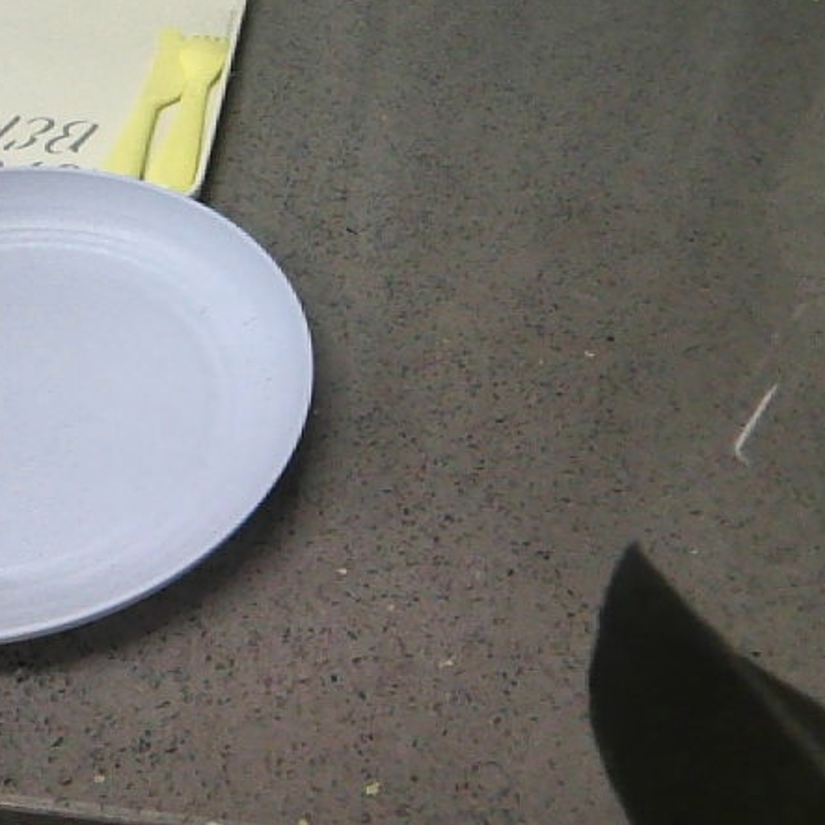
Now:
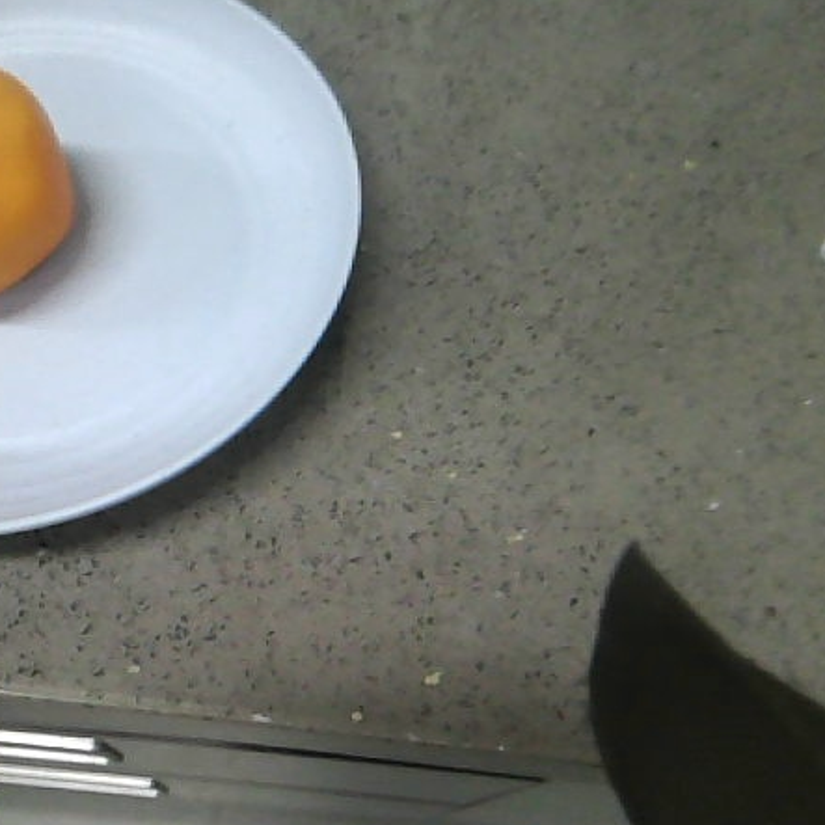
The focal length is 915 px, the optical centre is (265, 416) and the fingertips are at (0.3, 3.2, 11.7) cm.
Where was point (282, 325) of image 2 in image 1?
[243, 472]
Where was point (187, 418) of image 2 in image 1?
[157, 550]
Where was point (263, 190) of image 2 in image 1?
[230, 363]
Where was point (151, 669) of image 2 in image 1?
[115, 779]
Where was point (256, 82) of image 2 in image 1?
[226, 275]
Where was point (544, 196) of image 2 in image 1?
[469, 376]
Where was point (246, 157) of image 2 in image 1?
[217, 335]
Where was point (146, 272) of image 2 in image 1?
[125, 427]
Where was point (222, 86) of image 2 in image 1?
[198, 278]
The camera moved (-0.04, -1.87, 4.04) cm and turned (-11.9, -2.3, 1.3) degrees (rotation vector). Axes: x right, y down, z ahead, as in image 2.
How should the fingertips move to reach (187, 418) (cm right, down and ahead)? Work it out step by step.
In image 1: (157, 550)
Lens distortion: small
Corrected for the turn = (157, 550) rotated by (11.9, 2.3, -1.3) degrees = (196, 361)
Shift in y = 361 − 418 = -57 px
Pixels from centre = 361 − 416 = -55 px
Depth = (focal length × move down − pixels from centre × move ahead) ÷ shift = (915 × (-1.87) − (-55) × 4.04) ÷ (-57) = (-1711.05 − (-222.2)) ÷ (-57) = -1488.85 ÷ (-57) = 26.1 cm
Right of the camera = (x − centre x) × depth ÷ focal length = (187 − 265) × 26.1 ÷ 915 = -2.2 cm
Down from the camera = (y − centre y) × depth ÷ focal length = (418 − 416) × 26.1 ÷ 915 = 0.1 cm
From the fingertips = (right, down, depth) − fingertips = (-2.2, 0.1, 26.1) − (0.3, 3.2, 11.7) = (-2.5, -3.1, 14.4) cm
Between the fingers? no
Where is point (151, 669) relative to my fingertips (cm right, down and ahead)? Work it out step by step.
In image 1: (115, 779)
Lens distortion: small
Corrected for the turn = (115, 779) rotated by (11.9, 2.3, -1.3) degrees = (166, 574)
Shift in y = 574 − 669 = -95 px
Pixels from centre = 574 − 416 = 158 px
Depth = (focal length × move down − pixels from centre × move ahead) ÷ shift = (915 × (-1.87) − 158 × 4.04) ÷ (-95) = (-1711.05 − 638.32) ÷ (-95) = -2349.37 ÷ (-95) = 24.7 cm
Right of the camera = (x − centre x) × depth ÷ focal length = (151 − 265) × 24.7 ÷ 915 = -3.1 cm
Down from the camera = (y − centre y) × depth ÷ focal length = (669 − 416) × 24.7 ÷ 915 = 6.8 cm
From the fingertips = (right, down, depth) − fingertips = (-3.1, 6.8, 24.7) − (0.3, 3.2, 11.7) = (-3.4, 3.6, 13.0) cm
Between the fingers? no
